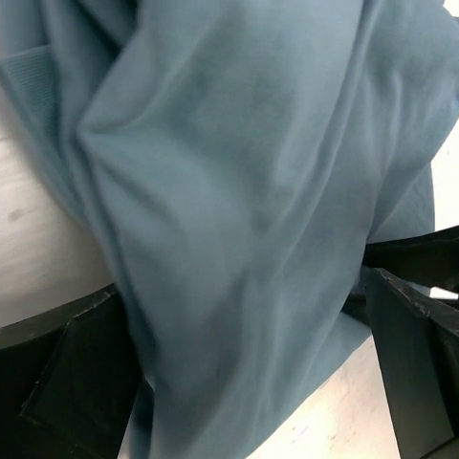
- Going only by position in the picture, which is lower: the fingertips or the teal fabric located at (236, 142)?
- The fingertips
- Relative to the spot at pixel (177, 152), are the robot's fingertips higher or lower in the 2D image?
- Lower
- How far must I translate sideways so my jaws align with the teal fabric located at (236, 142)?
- Left: 0.9 cm
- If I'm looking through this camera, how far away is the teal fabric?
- 13.7 cm
